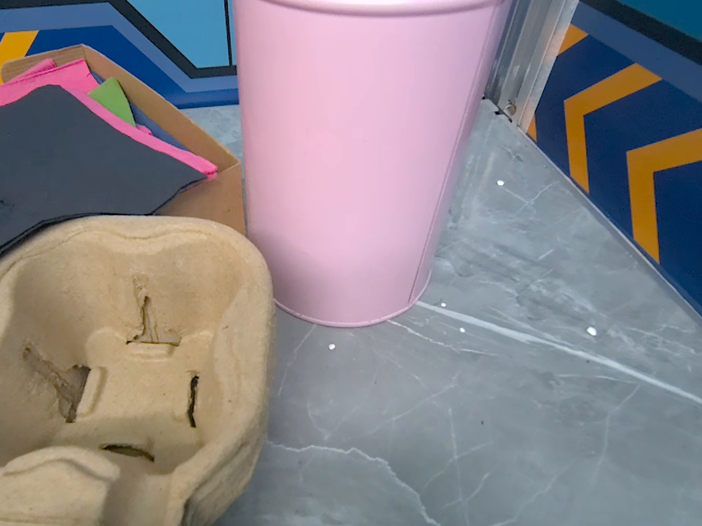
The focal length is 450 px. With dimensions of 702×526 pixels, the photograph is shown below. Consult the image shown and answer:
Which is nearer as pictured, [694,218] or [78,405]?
[78,405]

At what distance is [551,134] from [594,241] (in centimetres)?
19.6

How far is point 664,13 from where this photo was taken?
35.7cm

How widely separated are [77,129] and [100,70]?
0.088 metres

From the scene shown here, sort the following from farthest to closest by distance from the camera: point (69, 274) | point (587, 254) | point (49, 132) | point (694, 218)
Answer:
point (694, 218) > point (587, 254) > point (49, 132) > point (69, 274)

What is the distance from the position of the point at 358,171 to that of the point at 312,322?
83mm

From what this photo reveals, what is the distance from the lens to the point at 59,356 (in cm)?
15.4

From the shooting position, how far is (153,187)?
0.606 feet

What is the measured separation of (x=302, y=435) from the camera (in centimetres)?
18.6

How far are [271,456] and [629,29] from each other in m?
0.384

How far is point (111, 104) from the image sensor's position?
284 millimetres

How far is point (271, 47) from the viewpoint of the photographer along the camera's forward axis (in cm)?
16.0

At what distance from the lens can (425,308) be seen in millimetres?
247

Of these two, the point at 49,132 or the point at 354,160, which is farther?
the point at 49,132

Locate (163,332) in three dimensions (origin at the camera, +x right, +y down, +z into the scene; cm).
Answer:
(-7.9, 2.7, 17.7)

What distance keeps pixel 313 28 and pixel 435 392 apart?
148mm

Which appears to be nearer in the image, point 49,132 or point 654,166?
point 49,132

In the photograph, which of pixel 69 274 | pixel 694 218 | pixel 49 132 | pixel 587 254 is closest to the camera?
pixel 69 274

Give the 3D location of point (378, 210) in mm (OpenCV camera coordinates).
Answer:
(9, -19, 192)

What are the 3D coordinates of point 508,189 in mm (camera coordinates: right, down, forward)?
(102, -45, 335)

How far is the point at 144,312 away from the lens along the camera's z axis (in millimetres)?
172

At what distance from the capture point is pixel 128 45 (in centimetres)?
37.8

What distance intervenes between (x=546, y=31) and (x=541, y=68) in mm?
29
